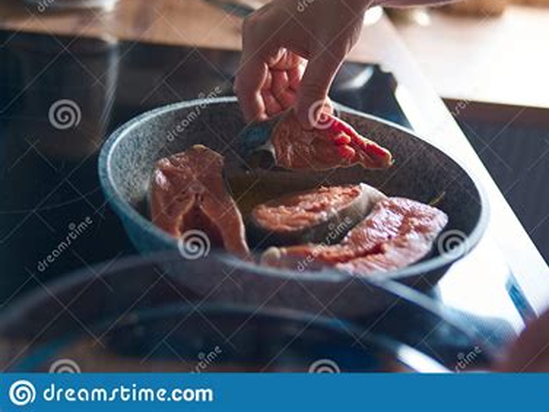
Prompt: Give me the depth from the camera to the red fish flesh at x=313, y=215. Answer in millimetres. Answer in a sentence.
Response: Relative to the camera, the red fish flesh at x=313, y=215 sits at a depth of 1042 mm.

